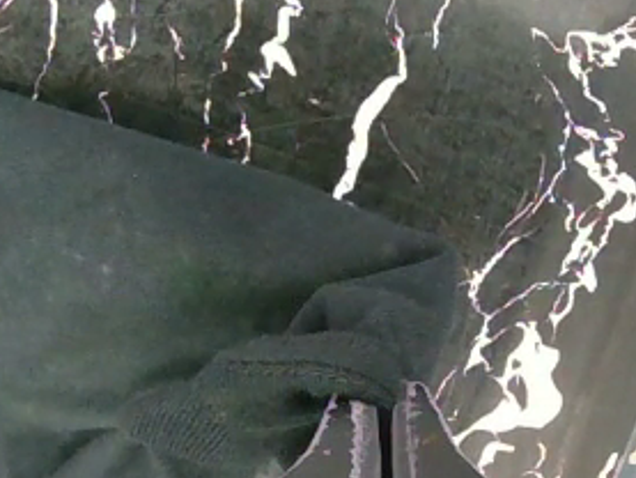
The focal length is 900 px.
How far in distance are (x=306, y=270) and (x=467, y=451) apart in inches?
4.40

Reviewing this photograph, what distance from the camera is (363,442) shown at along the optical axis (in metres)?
0.114

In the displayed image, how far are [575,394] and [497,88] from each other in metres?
0.116

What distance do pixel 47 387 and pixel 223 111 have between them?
106 millimetres

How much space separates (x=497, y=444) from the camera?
0.327 meters

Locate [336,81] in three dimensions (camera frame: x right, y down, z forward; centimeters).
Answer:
(0.7, -5.3, 31.2)

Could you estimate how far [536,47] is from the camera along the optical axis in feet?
1.036

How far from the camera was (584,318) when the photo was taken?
1.068 feet

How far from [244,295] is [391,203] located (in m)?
0.075

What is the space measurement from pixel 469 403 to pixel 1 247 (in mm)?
167

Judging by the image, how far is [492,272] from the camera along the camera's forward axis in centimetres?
32.1

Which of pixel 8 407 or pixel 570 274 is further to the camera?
pixel 570 274

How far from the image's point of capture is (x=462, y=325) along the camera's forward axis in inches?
12.68

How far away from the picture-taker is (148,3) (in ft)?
1.000

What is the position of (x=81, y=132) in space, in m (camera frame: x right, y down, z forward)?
(-0.069, -0.031, 0.275)

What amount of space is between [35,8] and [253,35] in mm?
70

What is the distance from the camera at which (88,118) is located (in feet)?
0.913

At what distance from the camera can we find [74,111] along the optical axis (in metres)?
0.280

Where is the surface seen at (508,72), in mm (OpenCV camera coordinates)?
(68, -59, 316)
